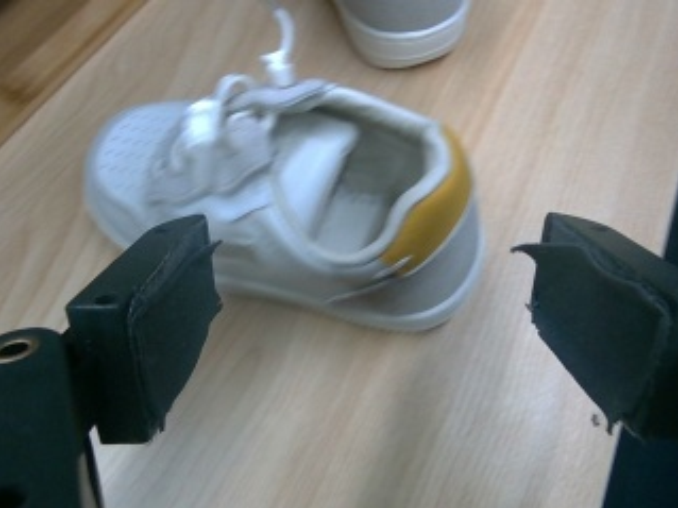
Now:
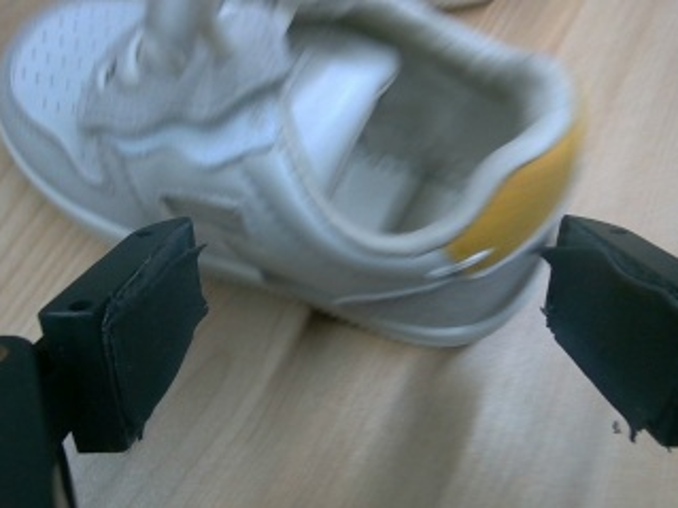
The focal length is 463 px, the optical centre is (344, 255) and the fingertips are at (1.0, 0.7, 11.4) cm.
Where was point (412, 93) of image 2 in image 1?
[374, 148]
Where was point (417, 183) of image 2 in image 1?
[386, 210]
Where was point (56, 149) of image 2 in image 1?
[128, 217]
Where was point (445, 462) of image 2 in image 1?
[429, 434]
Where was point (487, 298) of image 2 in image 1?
[433, 289]
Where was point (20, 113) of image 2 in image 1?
[102, 193]
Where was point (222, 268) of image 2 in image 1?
[248, 287]
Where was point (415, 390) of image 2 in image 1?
[398, 367]
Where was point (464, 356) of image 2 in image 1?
[433, 337]
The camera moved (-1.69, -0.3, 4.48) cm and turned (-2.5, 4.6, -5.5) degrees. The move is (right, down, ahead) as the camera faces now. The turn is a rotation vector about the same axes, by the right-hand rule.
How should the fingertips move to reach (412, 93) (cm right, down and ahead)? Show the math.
In image 1: (374, 148)
Lens distortion: small
Without the rotation = (374, 148) rotated by (2.5, -4.6, 5.5) degrees = (348, 128)
Shift in x = 348 − 412 = -64 px
Pixels from centre = 348 − 344 = 4 px
Depth = (focal length × move right − pixels from centre × move ahead) ÷ shift = (463 × (-1.69) − 4 × 4.48) ÷ (-64) = (-782.47 − 17.92) ÷ (-64) = -800.39 ÷ (-64) = 12.5 cm
Right of the camera = (x − centre x) × depth ÷ focal length = (412 − 344) × 12.5 ÷ 463 = 1.8 cm
Down from the camera = (y − centre y) × depth ÷ focal length = (93 − 255) × 12.5 ÷ 463 = -4.4 cm
From the fingertips = (right, down, depth) − fingertips = (1.8, -4.4, 12.5) − (1.0, 0.7, 11.4) = (0.8, -5.1, 1.1) cm
Between the fingers? no
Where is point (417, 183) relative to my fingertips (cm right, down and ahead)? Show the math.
In image 1: (386, 210)
Lens distortion: small
Without the rotation = (386, 210) rotated by (2.5, -4.6, 5.5) degrees = (354, 192)
Shift in x = 354 − 417 = -63 px
Pixels from centre = 354 − 344 = 10 px
Depth = (focal length × move right − pixels from centre × move ahead) ÷ shift = (463 × (-1.69) − 10 × 4.48) ÷ (-63) = (-782.47 − 44.8) ÷ (-63) = -827.27 ÷ (-63) = 13.1 cm
Right of the camera = (x − centre x) × depth ÷ focal length = (417 − 344) × 13.1 ÷ 463 = 2.1 cm
Down from the camera = (y − centre y) × depth ÷ focal length = (183 − 255) × 13.1 ÷ 463 = -2.0 cm
From the fingertips = (right, down, depth) − fingertips = (2.1, -2.0, 13.1) − (1.0, 0.7, 11.4) = (1.1, -2.7, 1.7) cm
Between the fingers? no
